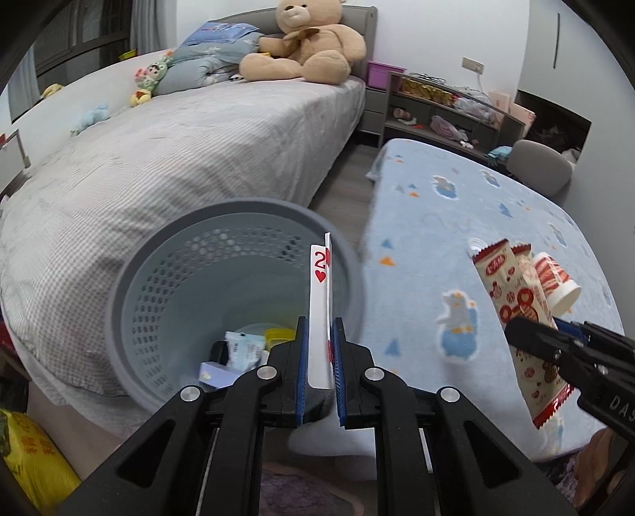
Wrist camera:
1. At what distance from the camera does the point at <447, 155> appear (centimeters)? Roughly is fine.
53cm
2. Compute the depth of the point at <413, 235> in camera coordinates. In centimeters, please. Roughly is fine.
30cm
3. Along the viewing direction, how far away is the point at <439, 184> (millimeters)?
407mm
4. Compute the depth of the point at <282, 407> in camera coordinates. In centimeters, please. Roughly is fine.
7cm
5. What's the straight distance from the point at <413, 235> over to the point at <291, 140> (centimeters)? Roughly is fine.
44cm
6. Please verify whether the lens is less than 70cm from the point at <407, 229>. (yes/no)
Yes
